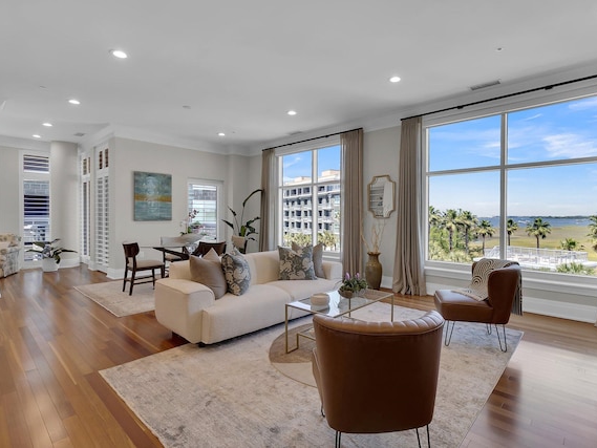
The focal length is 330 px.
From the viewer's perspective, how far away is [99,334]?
144 inches

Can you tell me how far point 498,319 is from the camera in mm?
3216

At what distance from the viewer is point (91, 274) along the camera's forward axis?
7.22m

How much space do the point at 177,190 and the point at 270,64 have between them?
4.66 m

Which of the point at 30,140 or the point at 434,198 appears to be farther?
the point at 30,140

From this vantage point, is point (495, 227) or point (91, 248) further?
point (91, 248)

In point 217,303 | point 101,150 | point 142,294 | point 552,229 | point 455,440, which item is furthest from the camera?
point 101,150

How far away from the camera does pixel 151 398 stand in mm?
2397

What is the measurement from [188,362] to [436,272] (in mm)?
4041

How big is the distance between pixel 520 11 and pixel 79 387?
15.7ft

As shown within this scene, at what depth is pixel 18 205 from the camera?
7.99 meters

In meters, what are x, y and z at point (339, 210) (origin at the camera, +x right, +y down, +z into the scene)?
(0.86, -0.28, 6.79)

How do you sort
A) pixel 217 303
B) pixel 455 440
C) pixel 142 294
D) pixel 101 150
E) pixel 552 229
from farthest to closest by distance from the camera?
1. pixel 101 150
2. pixel 142 294
3. pixel 552 229
4. pixel 217 303
5. pixel 455 440

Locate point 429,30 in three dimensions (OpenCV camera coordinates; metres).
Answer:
(1.28, -1.88, 3.14)

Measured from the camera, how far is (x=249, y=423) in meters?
2.10

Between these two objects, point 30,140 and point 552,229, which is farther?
point 30,140

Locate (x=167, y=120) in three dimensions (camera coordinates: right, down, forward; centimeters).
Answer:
(-248, -198, 630)

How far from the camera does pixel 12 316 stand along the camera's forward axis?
4279 millimetres

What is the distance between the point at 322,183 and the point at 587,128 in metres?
4.41

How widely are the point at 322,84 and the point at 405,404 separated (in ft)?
13.3

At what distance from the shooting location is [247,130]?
703 centimetres

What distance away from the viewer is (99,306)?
4.72 metres

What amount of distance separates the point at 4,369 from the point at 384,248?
17.0ft
